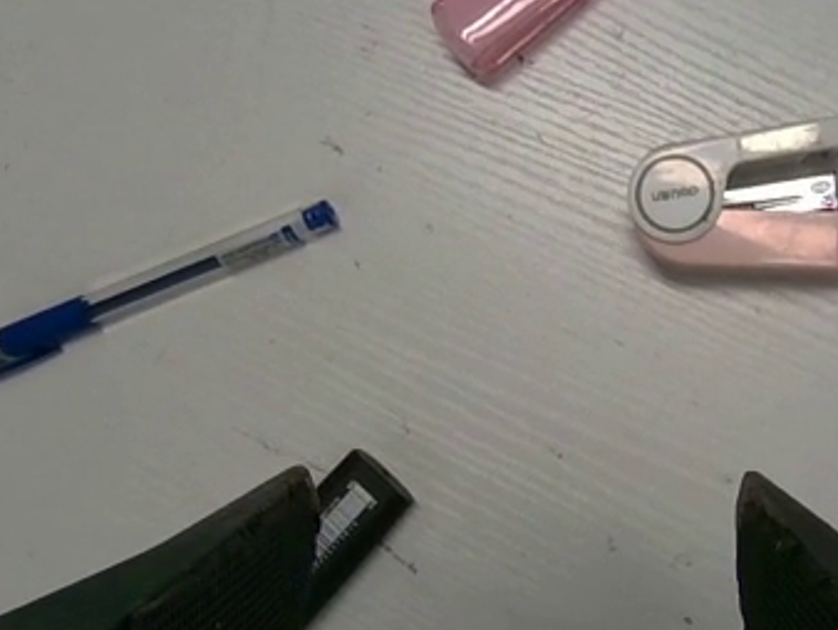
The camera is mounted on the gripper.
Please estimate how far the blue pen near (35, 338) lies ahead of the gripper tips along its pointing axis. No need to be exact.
12cm
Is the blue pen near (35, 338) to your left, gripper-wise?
Yes
